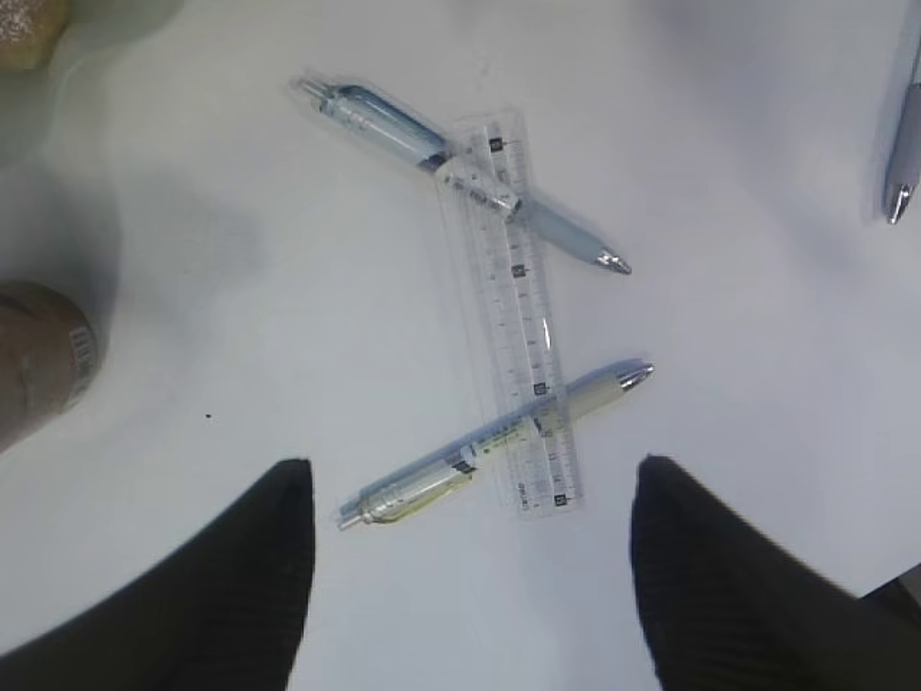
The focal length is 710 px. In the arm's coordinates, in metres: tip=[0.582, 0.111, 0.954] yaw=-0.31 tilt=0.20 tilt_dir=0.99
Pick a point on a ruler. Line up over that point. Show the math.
Ruler: pixel (538, 478)
Where the gripper would land: (446, 325)
Error right in the image ≈ 0.039 m
Error up in the image ≈ -0.067 m
Image right, in the arm's axes = (cos(yaw), sin(yaw)) = (cos(-0.31), sin(-0.31)) = (0.952, -0.305)
Image up, in the arm's axes = (-sin(yaw), cos(yaw)) = (0.305, 0.952)
Move = error right × image right + error up × image up = 0.039 × (0.952, -0.305) + (-0.067) × (0.305, 0.952) = (0.017, -0.076) m
Target = tip + move = (0.582, 0.111) + (0.017, -0.076) = (0.599, 0.035) m
Length of the move = √(0.017² + (-0.076)²) = 0.078 m
Lined up already (within 0.02 m)? 0.078 ≥ 0.02, so no
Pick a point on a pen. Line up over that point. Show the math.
Pen: pixel (350, 104)
Where the gripper would land: (446, 325)
Error right in the image ≈ -0.038 m
Error up in the image ≈ 0.086 m
Image right, in the arm's axes = (cos(yaw), sin(yaw)) = (cos(-0.31), sin(-0.31)) = (0.952, -0.305)
Image up, in the arm's axes = (-sin(yaw), cos(yaw)) = (0.305, 0.952)
Move = error right × image right + error up × image up = -0.038 × (0.952, -0.305) + 0.086 × (0.305, 0.952) = (-0.010, 0.093) m
Target = tip + move = (0.582, 0.111) + (-0.010, 0.093) = (0.572, 0.204) m
Length of the move = √((-0.010)² + 0.093²) = 0.094 m
Lined up already (within 0.02 m)? 0.094 ≥ 0.02, so no
